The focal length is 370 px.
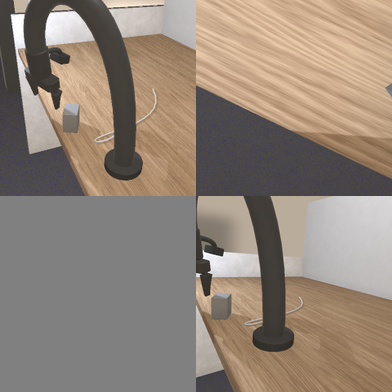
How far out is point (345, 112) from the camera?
17.0 centimetres

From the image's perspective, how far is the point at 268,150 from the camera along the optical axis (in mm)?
889

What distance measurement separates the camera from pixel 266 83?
165 millimetres

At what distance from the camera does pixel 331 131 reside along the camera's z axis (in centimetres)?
17.1

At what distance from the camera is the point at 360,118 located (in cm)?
17.1

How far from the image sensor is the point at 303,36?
162 mm

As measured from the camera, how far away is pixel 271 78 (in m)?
0.17
